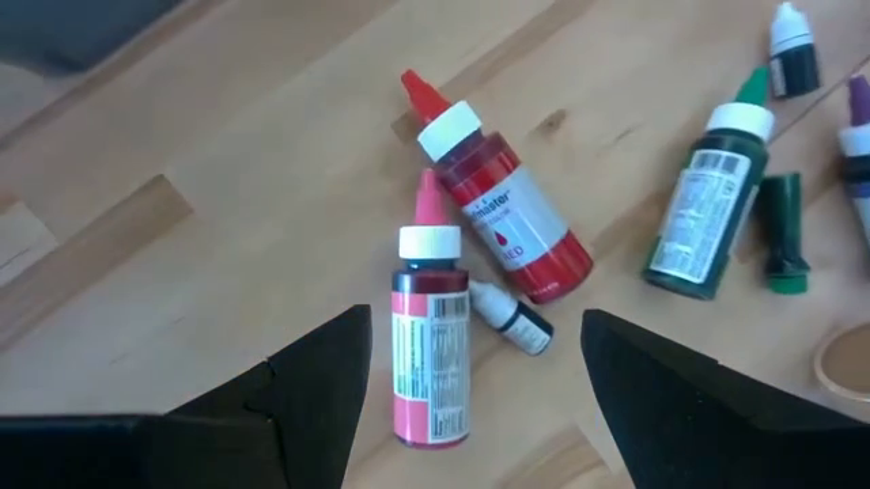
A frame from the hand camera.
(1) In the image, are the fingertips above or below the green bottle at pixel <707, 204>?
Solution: The fingertips appear below the green bottle at pixel <707, 204> in the image.
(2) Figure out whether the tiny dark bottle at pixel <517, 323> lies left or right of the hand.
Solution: For the tiny dark bottle at pixel <517, 323>, it's right.
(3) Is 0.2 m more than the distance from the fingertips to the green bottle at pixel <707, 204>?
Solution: yes
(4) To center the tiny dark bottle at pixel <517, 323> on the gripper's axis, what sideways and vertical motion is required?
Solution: To center the tiny dark bottle at pixel <517, 323> on the tool axis, the gripper moves 2.6 cm right and 4.7 cm down.
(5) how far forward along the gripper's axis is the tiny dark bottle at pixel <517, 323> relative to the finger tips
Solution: Something like 8.4 cm.
